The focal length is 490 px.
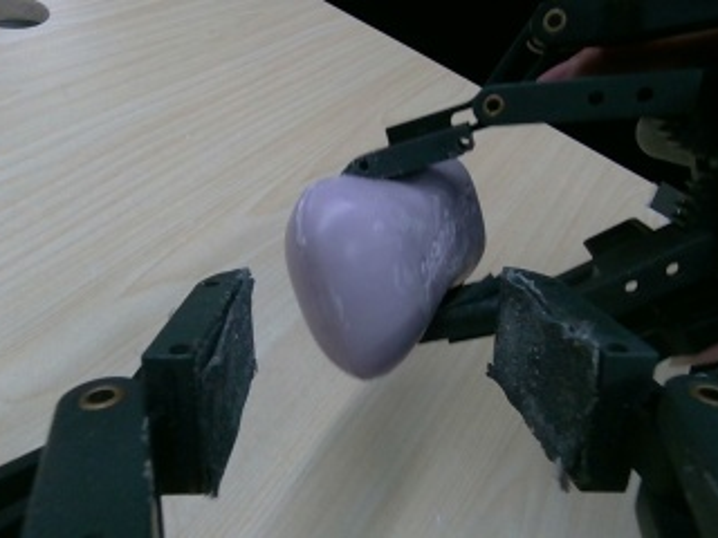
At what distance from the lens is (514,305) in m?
0.096

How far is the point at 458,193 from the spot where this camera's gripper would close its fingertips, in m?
0.057

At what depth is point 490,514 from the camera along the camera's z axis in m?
0.212

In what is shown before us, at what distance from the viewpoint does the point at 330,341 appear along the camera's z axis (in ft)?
0.382

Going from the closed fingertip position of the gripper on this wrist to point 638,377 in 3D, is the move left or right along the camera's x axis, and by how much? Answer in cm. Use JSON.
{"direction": "right", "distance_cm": 3.5}

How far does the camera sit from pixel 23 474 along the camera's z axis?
62mm

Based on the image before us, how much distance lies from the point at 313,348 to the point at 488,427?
93 mm

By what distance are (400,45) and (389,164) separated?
1.288ft

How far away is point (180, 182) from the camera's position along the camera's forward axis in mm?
288

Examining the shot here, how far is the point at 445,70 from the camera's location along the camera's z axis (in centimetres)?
46.7

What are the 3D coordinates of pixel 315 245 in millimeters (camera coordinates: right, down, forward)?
(-10, -5, 110)

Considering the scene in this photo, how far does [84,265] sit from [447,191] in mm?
187

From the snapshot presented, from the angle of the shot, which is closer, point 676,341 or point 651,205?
point 676,341

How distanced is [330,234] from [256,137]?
0.808ft

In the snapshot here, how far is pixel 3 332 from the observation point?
0.206 metres

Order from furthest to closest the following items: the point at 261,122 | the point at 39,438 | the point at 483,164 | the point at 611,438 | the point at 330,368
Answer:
the point at 483,164
the point at 261,122
the point at 330,368
the point at 39,438
the point at 611,438

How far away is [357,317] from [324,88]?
32.4cm

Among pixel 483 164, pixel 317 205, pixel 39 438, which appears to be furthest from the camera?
pixel 483 164

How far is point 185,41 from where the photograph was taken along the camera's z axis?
0.389 meters

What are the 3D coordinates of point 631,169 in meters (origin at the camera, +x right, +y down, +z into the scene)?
(0.245, -0.090, 0.446)

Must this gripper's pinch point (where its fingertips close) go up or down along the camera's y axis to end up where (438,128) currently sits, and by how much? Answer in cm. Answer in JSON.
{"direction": "up", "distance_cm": 4.7}

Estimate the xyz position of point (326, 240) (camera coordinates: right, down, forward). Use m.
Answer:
(-0.007, -0.006, 0.110)

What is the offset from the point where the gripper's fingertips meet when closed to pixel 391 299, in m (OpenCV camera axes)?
(0.003, 0.000, 0.003)

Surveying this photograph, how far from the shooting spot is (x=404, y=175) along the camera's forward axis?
144 mm

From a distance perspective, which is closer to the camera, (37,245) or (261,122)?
(37,245)

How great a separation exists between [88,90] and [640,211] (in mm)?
418

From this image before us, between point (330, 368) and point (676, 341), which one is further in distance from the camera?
point (330, 368)
